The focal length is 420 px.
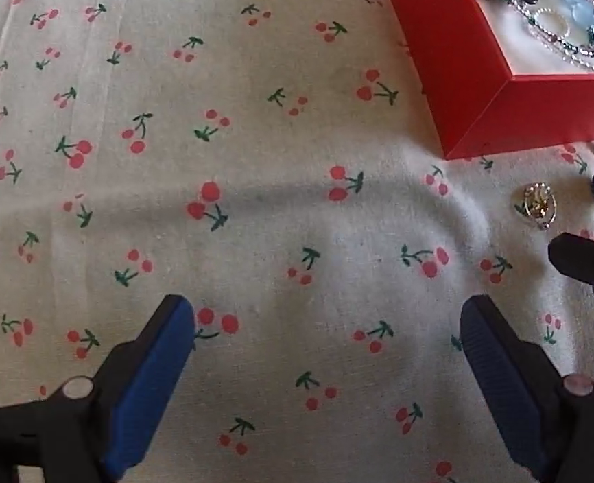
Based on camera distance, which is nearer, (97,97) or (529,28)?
(529,28)

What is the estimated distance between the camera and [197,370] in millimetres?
133

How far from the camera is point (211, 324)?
13.6 centimetres

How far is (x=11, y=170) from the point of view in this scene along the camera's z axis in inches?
5.88

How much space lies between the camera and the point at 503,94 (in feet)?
0.356

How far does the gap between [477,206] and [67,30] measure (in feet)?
0.656

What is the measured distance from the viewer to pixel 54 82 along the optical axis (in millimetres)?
157

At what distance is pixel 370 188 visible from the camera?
0.142m

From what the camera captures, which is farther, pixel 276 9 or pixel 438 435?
pixel 276 9

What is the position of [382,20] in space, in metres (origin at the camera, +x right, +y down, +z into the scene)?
(0.036, -0.095, 0.162)

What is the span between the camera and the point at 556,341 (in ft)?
0.449

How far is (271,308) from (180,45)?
4.38 inches

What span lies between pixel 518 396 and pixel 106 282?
12.8cm

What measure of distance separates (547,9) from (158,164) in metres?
0.167

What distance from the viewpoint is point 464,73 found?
0.124m

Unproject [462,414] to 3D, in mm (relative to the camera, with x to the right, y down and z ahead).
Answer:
(55, 60, 127)

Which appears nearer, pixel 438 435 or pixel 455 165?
pixel 438 435

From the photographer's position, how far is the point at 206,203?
0.141 metres

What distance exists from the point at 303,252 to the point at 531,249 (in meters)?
0.090

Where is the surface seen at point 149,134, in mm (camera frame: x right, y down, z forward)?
(-56, -39, 149)

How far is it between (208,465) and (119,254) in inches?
3.06
